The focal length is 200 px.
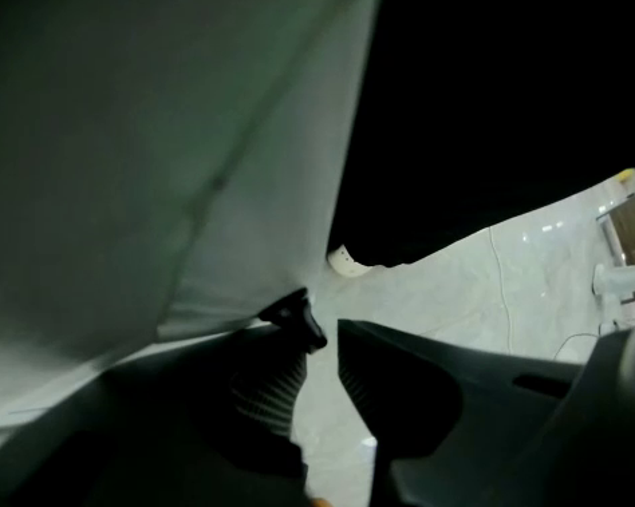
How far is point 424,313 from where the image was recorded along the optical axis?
62.7cm

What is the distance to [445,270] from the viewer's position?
659mm

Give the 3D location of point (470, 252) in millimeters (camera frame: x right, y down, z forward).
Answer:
(602, 13, 678)

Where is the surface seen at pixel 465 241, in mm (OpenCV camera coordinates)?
(583, -31, 684)

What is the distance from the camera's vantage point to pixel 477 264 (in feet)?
2.19

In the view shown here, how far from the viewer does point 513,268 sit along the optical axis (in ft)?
2.19

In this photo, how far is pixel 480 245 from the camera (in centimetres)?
68.5

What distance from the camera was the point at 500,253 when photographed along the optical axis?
0.68 meters

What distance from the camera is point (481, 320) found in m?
0.62

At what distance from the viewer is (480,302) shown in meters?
0.63

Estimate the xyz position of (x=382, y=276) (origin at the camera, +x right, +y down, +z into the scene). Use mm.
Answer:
(213, 79, 651)

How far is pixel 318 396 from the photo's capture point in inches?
22.51
